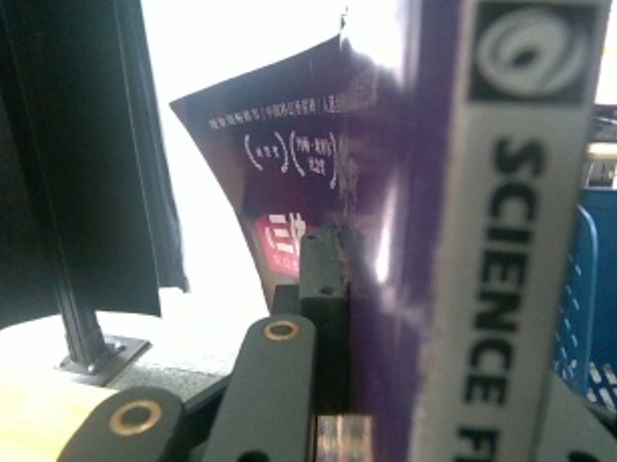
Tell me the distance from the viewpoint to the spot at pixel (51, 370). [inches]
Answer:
59.7 in
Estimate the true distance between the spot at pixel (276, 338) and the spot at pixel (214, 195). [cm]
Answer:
183.8 cm
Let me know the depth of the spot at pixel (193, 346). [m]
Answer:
1.645 m
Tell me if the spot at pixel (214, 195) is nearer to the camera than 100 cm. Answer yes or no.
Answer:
No
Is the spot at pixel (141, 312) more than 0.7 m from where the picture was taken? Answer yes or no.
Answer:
Yes
